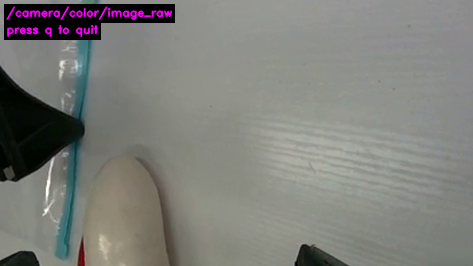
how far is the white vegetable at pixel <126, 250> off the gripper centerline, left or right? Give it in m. The sideways correction needed to align the end effector with the white vegetable at pixel <126, 250> is 0.029 m to the left.
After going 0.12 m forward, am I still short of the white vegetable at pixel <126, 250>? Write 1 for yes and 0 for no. 0
